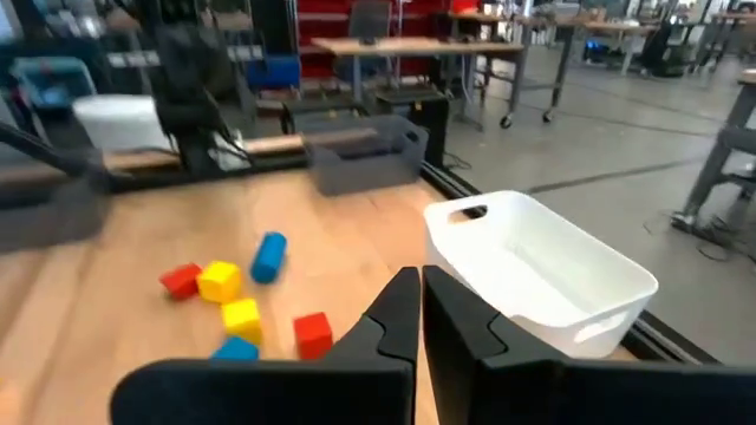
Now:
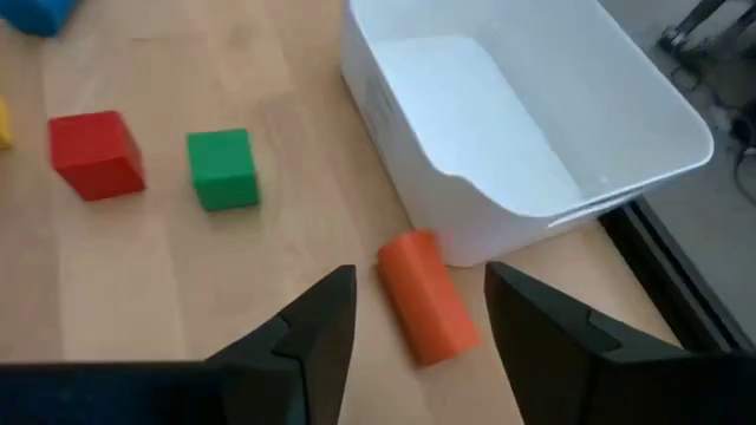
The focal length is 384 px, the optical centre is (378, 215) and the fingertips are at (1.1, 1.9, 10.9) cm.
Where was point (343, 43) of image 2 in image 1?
[428, 258]
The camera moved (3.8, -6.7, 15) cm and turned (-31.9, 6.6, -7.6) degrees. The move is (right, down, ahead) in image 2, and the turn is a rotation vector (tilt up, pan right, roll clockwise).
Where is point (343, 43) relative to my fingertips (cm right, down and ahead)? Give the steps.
Same point in image 1: (428, 258)
Lens distortion: small
Without the rotation = (428, 258) rotated by (31.9, -6.6, 7.6) degrees = (394, 37)
Shift in x = 394 - 343 = 51 px
Pixels from centre = 394 - 378 = 16 px
Depth = (focal length · move right - pixels from centre · move ahead) / shift = (384 · 3.8 - 16 · 15) / 51 = (1459.2 - 240) / 51 = 1219.2 / 51 = 23.9 cm
Right of the camera = (x - centre x) · depth / focal length = (343 - 378) · 23.9 / 384 = -2.2 cm
Down from the camera = (y - centre y) · depth / focal length = (43 - 215) · 23.9 / 384 = -10.7 cm
From the fingertips = (right, down, depth) - fingertips = (-2.2, -10.7, 23.9) - (1.1, 1.9, 10.9) = (-3.3, -12.6, 13.0) cm
Between the fingers? no
